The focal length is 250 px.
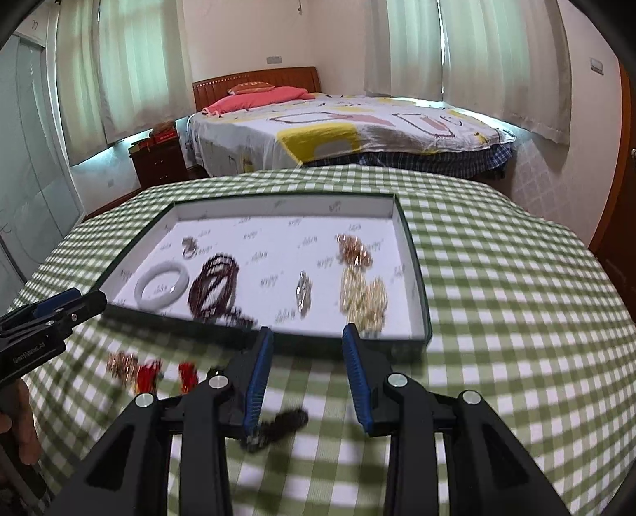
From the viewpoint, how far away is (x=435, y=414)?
63 mm

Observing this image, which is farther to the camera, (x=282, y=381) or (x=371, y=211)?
(x=371, y=211)

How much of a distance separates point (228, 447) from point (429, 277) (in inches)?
8.93

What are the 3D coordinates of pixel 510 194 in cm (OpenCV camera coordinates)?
(123.0, -42.7, 123.6)

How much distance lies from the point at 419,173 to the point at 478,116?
4.091 feet

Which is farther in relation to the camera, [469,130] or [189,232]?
[469,130]

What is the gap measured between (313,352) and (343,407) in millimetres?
45

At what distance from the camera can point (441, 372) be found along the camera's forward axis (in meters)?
0.155

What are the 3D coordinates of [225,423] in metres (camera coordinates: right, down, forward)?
(-0.027, 0.049, 0.060)

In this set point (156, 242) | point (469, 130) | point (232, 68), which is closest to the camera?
point (156, 242)

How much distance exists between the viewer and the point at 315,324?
7.76 inches

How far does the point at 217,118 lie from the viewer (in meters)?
1.430

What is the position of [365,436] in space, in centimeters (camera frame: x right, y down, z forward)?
(3.1, 11.0, 12.6)

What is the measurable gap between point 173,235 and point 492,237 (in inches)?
17.70

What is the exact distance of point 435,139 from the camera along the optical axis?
0.766 meters

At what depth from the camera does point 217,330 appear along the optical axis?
16.3 cm

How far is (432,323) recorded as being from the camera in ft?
0.624

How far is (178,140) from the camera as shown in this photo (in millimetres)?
1718

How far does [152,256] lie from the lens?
288mm

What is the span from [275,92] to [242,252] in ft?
7.075

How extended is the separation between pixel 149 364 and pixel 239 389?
151 mm

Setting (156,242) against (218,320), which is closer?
(218,320)

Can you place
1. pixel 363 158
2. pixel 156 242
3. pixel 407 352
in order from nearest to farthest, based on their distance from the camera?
pixel 407 352 < pixel 156 242 < pixel 363 158
